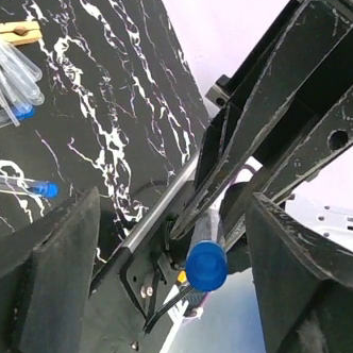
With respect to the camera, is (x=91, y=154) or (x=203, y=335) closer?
(x=91, y=154)

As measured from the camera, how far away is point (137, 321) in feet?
1.446

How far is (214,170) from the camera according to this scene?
18.5 centimetres

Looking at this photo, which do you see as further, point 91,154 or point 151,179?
point 151,179

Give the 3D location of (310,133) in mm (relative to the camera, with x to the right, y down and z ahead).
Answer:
(58, -19, 178)

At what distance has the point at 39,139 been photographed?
0.372 meters

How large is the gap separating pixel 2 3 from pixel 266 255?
1.140 ft

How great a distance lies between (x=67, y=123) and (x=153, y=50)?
21.5 centimetres

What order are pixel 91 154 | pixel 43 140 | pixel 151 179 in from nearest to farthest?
pixel 43 140
pixel 91 154
pixel 151 179

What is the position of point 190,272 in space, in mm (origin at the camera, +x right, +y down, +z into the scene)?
(4, 28, 124)

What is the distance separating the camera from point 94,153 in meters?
0.433

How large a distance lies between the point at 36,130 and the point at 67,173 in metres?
0.051

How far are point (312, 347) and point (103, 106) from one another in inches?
15.88

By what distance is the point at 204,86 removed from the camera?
0.686 meters

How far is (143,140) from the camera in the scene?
0.511 metres

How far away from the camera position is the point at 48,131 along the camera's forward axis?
382 millimetres

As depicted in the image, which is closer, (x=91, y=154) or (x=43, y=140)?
(x=43, y=140)

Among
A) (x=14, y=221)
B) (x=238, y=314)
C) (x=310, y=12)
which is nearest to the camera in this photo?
(x=310, y=12)

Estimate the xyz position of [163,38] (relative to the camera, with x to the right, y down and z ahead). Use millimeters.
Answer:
(-20, -201, 593)

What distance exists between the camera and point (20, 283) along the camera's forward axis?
0.075m

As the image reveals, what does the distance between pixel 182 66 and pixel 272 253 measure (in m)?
0.551

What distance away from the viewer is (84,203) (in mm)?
128

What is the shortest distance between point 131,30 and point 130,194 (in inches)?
8.49
